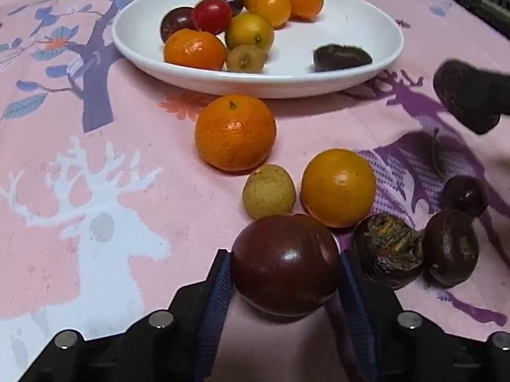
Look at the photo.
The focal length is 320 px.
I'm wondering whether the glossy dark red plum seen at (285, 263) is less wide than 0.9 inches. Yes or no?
no

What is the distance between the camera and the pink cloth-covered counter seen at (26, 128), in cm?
17.6 centimeters

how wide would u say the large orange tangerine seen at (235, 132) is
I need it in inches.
1.7 inches

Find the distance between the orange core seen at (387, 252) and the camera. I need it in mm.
133 millimeters

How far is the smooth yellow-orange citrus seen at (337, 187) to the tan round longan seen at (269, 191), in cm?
3.0 centimeters

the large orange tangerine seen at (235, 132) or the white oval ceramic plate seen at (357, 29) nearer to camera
the large orange tangerine

